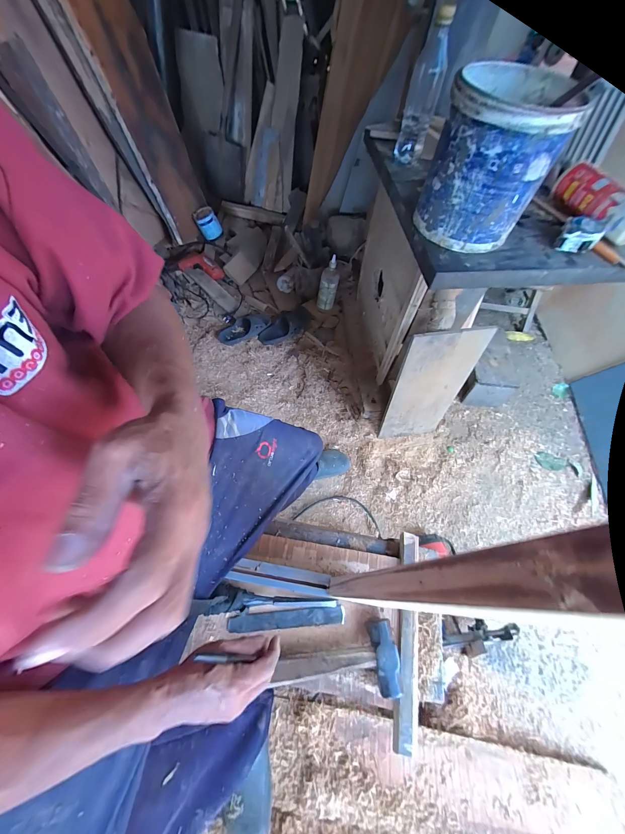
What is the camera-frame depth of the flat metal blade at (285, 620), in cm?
53.8
